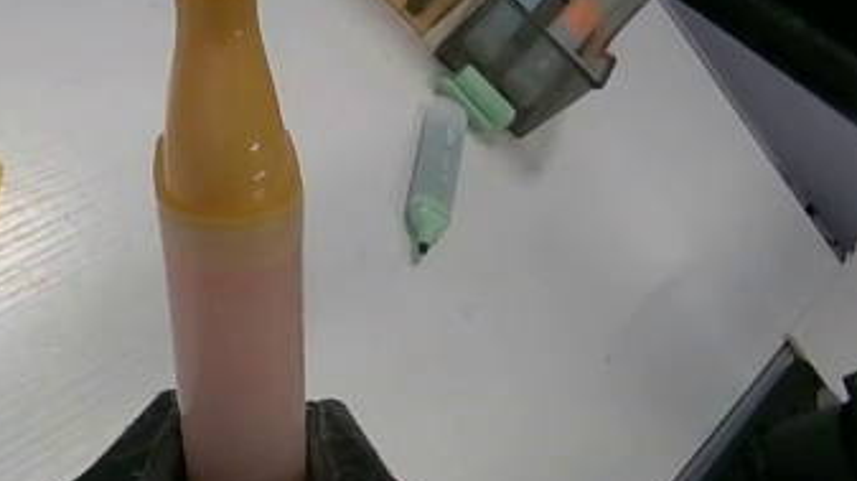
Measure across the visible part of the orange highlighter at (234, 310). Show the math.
True size ≈ 1.3 cm
Endpoints: (171, 311), (300, 309)
Size in the image = √((300 - 171)² + (311 - 309)²) = 129 px
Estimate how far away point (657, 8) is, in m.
0.740
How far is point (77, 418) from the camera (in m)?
0.376
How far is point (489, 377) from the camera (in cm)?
50.0
